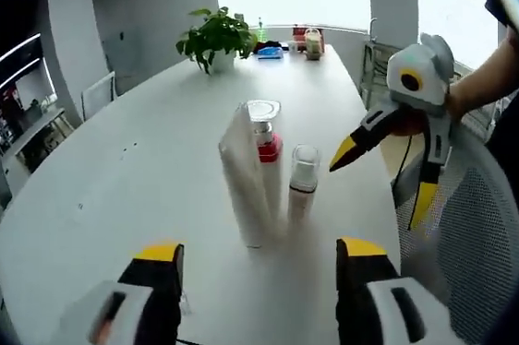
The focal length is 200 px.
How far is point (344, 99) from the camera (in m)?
0.55
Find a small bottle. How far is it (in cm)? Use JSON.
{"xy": [307, 156], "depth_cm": 18.6}
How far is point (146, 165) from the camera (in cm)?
39.3
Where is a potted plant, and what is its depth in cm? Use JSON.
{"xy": [212, 43], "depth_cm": 75.1}
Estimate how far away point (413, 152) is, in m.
1.37
